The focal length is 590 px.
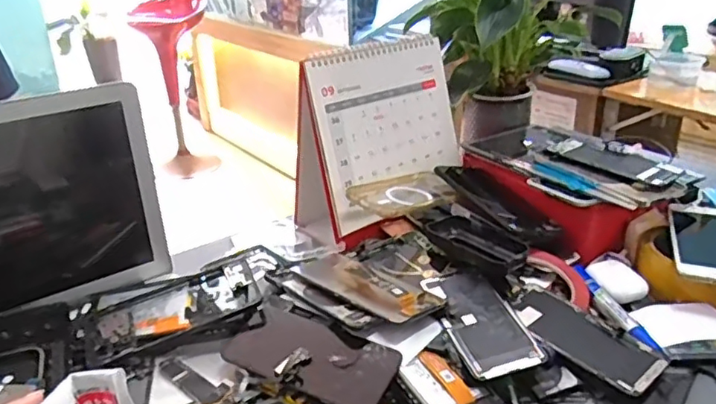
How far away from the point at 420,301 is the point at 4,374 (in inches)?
13.93

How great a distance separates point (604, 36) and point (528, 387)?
47.01 inches

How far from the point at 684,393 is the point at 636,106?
1.03 metres

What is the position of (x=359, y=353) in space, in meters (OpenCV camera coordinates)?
(0.001, 0.129, 0.502)

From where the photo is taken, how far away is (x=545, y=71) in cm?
148.3

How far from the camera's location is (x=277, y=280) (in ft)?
1.96

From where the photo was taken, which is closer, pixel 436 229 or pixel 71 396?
pixel 71 396

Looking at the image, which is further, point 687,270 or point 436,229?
point 436,229

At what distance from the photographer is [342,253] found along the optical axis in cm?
67.0

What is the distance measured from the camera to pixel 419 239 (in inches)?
26.33

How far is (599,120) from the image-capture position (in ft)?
4.76

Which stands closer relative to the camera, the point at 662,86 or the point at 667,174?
the point at 667,174

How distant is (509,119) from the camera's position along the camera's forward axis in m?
0.85

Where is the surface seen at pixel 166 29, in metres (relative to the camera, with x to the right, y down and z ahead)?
(-0.861, -0.774, 2.652)

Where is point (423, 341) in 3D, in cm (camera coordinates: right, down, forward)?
(5.8, 12.2, 51.7)

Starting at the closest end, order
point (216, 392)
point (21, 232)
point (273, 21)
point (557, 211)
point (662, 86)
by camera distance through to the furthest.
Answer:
point (216, 392) → point (557, 211) → point (21, 232) → point (662, 86) → point (273, 21)

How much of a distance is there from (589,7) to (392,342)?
121.4cm

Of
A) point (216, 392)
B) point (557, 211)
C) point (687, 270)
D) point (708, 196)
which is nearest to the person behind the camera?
point (216, 392)

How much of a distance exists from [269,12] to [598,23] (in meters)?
1.53

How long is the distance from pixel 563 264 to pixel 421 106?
264 mm

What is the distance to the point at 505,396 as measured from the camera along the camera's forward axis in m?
0.48

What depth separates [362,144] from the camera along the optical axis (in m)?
0.69

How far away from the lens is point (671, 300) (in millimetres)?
594
